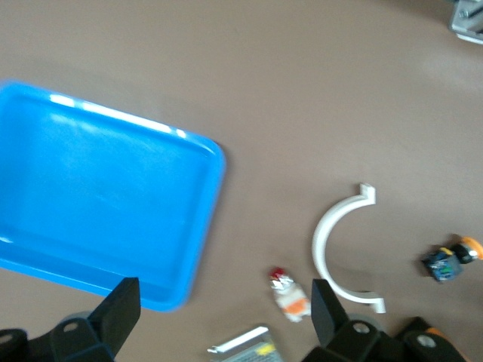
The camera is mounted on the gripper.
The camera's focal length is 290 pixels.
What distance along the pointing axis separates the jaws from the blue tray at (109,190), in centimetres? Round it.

That'd be 27 cm.

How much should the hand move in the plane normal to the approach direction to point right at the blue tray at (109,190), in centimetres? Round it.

Move 19 cm to the left and 3 cm up.

